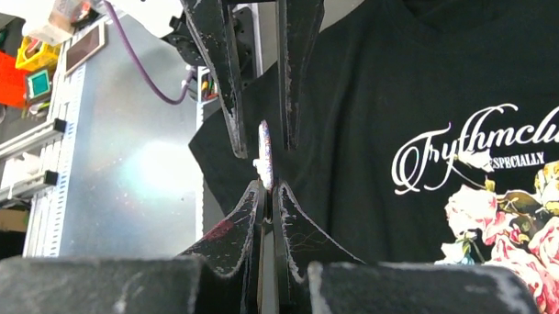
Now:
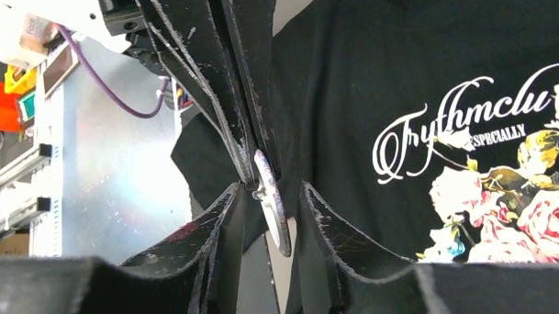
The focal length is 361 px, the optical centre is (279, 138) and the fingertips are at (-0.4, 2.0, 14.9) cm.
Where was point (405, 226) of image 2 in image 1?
[417, 237]
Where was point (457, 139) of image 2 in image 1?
[477, 159]
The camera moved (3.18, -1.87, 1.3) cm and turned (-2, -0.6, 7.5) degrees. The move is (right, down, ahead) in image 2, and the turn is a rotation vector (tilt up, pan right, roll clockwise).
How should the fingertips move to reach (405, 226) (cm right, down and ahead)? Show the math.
Match in image 1: (417, 237)
Lens distortion: small
Corrected for the turn = (417, 237) rotated by (2, 0.6, -7.5) degrees = (431, 205)
Disparity in x = 431 - 405 = 26 px
Pixels from centre = 431 - 279 = 152 px
Depth = (focal length * move right - pixels from centre * move ahead) / disparity = (361 * 3.18 - 152 * 1.3) / 26 = (1147.98 - 197.6) / 26 = 950.38 / 26 = 36.6 cm
Right of the camera = (x - centre x) * depth / focal length = (405 - 279) * 36.6 / 361 = 12.8 cm
Down from the camera = (y - centre y) * depth / focal length = (226 - 138) * 36.6 / 361 = 8.9 cm
From the fingertips = (right, down, depth) - fingertips = (12.8, 8.9, 36.6) - (-0.4, 2.0, 14.9) = (13.2, 6.9, 21.7) cm
Between the fingers? no
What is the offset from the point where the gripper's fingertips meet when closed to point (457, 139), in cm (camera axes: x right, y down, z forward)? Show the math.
Match in image 1: (477, 159)
Lens distortion: small
Corrected for the turn = (477, 159) rotated by (2, 0.6, -7.5) degrees = (482, 120)
Disparity in x = 482 - 457 = 25 px
Pixels from centre = 482 - 279 = 203 px
Depth = (focal length * move right - pixels from centre * move ahead) / disparity = (361 * 3.18 - 203 * 1.3) / 25 = (1147.98 - 263.9) / 25 = 884.08 / 25 = 35.4 cm
Right of the camera ≈ 17.6 cm
Down from the camera ≈ 0.0 cm
From the fingertips = (right, down, depth) - fingertips = (17.6, 0.0, 35.4) - (-0.4, 2.0, 14.9) = (18.0, -2.0, 20.5) cm
Between the fingers? no
